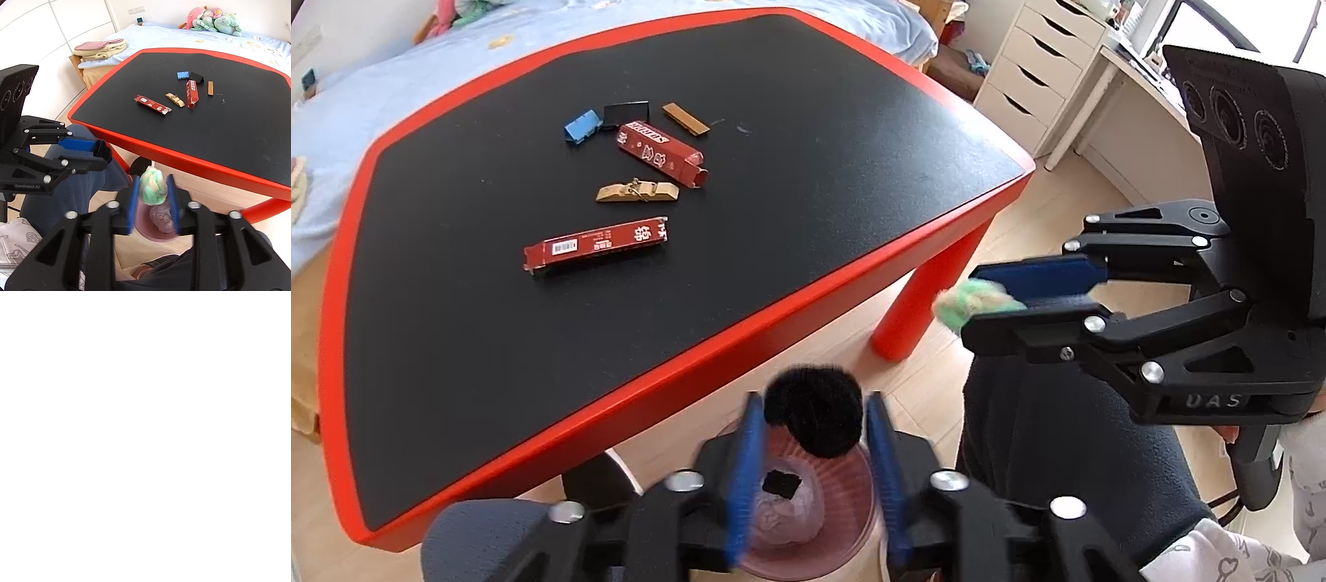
the green-and-cream pom-pom at [153, 189] distance from viewpoint: 11 centimetres
farther target (the spot at [244, 108], the spot at [84, 72]): The spot at [84, 72]
the spot at [128, 34] depth value: 93 centimetres
distance camera to the spot at [214, 162]: 19 centimetres
the spot at [169, 254] camera range: 44 centimetres
